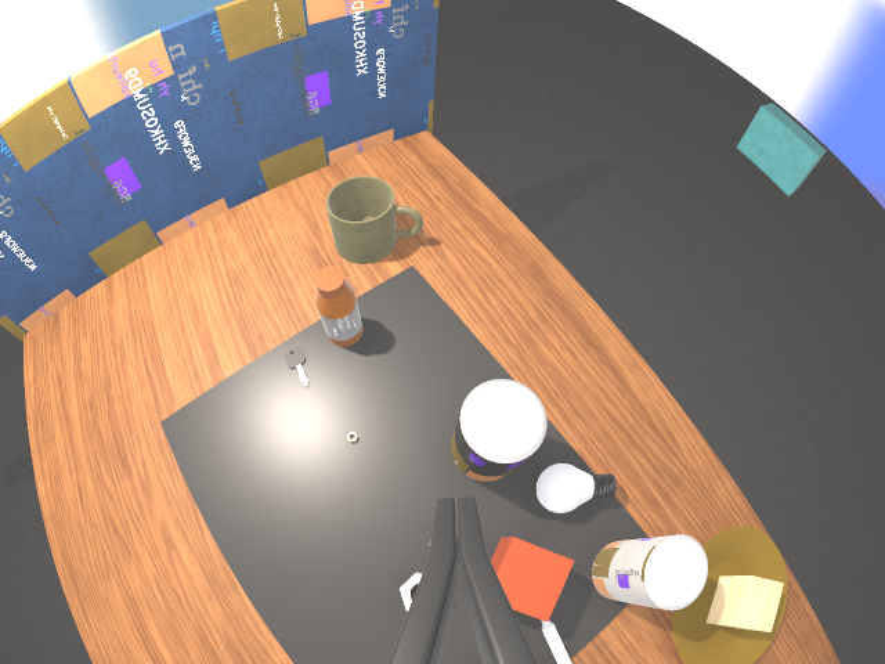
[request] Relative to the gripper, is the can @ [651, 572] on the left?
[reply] no
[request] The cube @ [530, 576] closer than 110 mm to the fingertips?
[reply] no
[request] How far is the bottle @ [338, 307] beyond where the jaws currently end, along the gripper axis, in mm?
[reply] about 295 mm
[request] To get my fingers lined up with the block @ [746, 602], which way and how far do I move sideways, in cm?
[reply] 31.3 cm to the right
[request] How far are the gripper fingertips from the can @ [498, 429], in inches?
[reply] about 8.1 in
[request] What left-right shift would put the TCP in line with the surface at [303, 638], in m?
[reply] 0.143 m to the left
